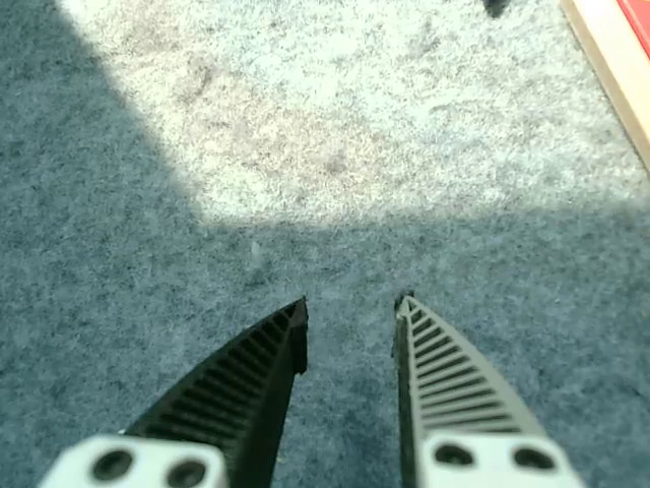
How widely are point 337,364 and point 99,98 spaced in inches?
5.78

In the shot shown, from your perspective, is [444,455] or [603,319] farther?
[603,319]

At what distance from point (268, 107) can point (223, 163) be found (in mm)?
27

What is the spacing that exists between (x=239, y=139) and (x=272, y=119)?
0.01m

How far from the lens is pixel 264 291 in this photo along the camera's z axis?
0.16m

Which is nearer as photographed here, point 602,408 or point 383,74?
point 602,408

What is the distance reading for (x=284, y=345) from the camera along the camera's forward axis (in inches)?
4.43

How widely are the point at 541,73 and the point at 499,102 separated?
16 millimetres

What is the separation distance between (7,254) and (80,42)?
0.314ft

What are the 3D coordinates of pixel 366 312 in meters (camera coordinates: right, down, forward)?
(0.013, 0.022, 0.148)

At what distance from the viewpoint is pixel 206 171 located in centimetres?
17.1

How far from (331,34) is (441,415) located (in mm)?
141

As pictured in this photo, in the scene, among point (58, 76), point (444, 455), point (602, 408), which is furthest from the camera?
point (58, 76)

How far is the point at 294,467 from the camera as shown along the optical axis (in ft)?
0.47

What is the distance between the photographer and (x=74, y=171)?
0.617 ft

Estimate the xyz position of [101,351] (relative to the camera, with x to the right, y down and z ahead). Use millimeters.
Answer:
(-82, 39, 169)

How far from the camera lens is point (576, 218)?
5.46 inches

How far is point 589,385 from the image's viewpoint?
12.9cm

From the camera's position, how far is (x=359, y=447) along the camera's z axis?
14.1 cm

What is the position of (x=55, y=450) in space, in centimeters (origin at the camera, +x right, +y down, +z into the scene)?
(-9.8, 7.5, 16.6)

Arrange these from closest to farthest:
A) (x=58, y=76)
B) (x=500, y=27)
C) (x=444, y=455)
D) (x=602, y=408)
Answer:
(x=444, y=455)
(x=602, y=408)
(x=500, y=27)
(x=58, y=76)

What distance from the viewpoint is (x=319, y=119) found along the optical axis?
0.17 metres
